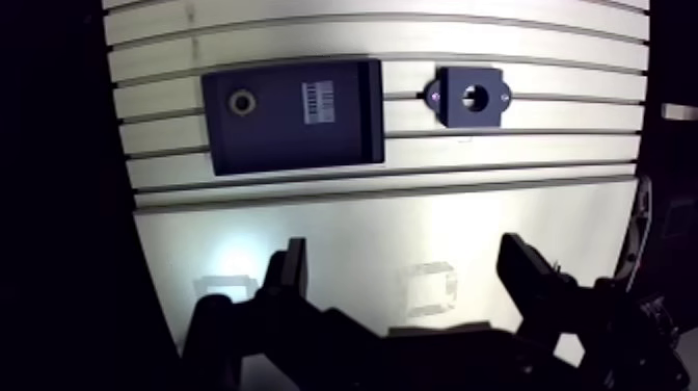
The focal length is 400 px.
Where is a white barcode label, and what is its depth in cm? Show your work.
Location: (318, 92)
Opposite edges: (317, 82), (320, 121)
Apparent size = √((320 - 317)² + (121 - 82)²) = 39 px
Physical size ≈ 4.8 cm
Distance from the camera = focal length × physical size / apparent size = 400 × 4.8 / 39 = 49.2 cm
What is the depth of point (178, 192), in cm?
51.4
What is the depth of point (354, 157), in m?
0.492
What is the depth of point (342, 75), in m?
0.460
